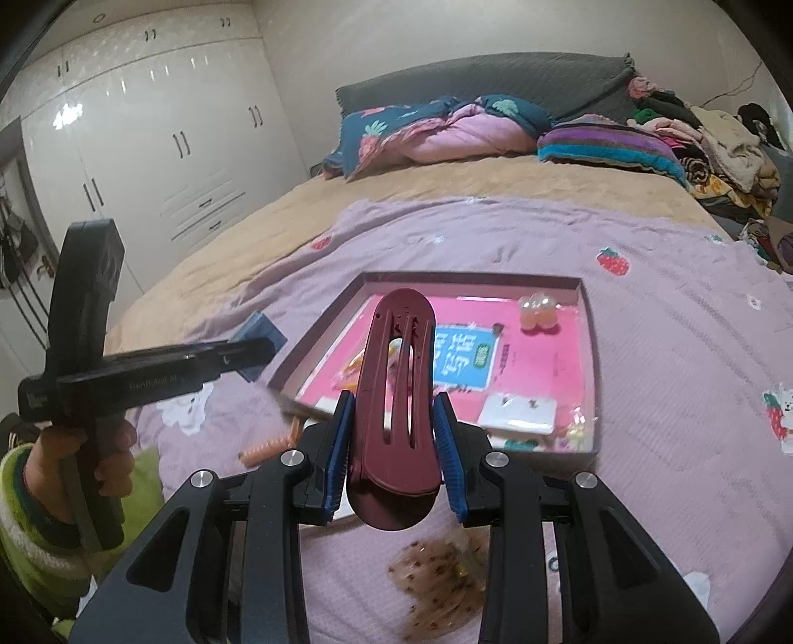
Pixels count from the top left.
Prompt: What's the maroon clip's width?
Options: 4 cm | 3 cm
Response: 3 cm

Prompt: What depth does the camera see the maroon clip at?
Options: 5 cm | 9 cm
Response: 9 cm

